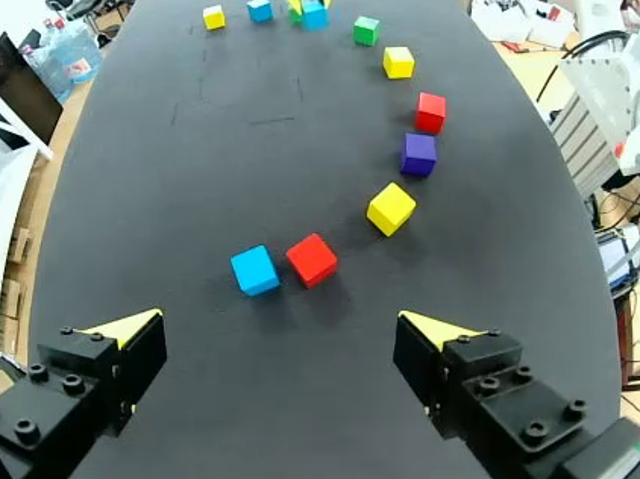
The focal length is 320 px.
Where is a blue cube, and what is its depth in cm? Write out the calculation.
Pixel: (255, 272)
Edges: (246, 250), (262, 291)
Size in pixels = √((262 − 246)² + (291 − 250)²) = 44 px
Physical size ≈ 3.6 cm
Depth = focal length × physical size ÷ size in pixels = 320 × 3.6 ÷ 44 = 26.2 cm
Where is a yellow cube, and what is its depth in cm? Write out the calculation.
Pixel: (390, 208)
Edges: (377, 195), (404, 222)
Size in pixels = √((404 − 377)² + (222 − 195)²) = 38 px
Physical size ≈ 3.3 cm
Depth = focal length × physical size ÷ size in pixels = 320 × 3.3 ÷ 38 = 27.8 cm
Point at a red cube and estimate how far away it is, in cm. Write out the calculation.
Pixel: (313, 259)
Edges: (300, 241), (325, 278)
Size in pixels = √((325 − 300)² + (278 − 241)²) = 45 px
Physical size ≈ 3.6 cm
Depth = focal length × physical size ÷ size in pixels = 320 × 3.6 ÷ 45 = 25.6 cm
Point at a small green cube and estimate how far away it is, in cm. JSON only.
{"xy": [366, 26], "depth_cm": 38.7}
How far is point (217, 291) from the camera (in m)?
0.278
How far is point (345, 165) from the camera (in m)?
0.322
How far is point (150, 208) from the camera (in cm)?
33.0
